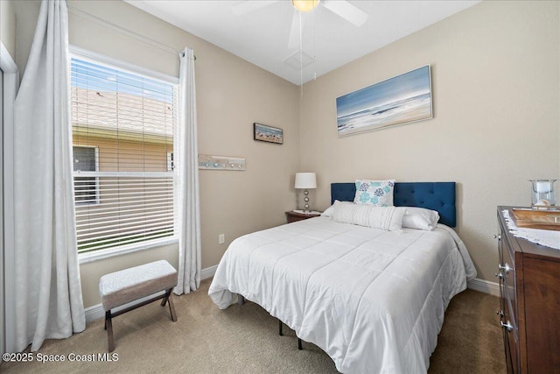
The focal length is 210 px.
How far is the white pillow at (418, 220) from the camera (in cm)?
215.8
